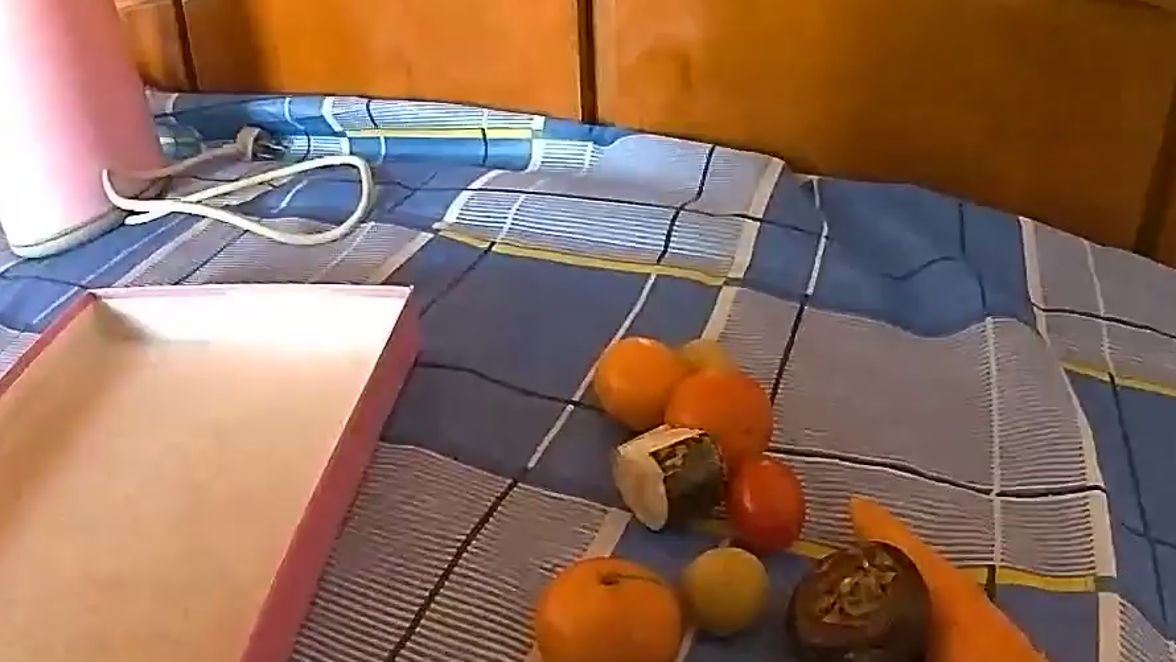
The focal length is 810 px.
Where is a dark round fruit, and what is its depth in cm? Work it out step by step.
Location: (856, 608)
Endpoints: (788, 627), (925, 600)
Apparent size = sqrt((925 - 788)**2 + (627 - 600)**2) = 140 px
Real size ~ 4.1 cm
Depth = focal length * real size / apparent size = 810 * 4.1 / 140 = 23.7 cm
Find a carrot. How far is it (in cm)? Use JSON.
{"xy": [949, 615], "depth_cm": 22.4}
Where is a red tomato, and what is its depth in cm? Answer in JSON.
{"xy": [767, 505], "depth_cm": 26.3}
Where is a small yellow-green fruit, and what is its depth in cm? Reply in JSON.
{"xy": [727, 588], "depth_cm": 23.8}
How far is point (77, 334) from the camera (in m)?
0.334
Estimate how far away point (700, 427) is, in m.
0.280
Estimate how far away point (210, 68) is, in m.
0.572
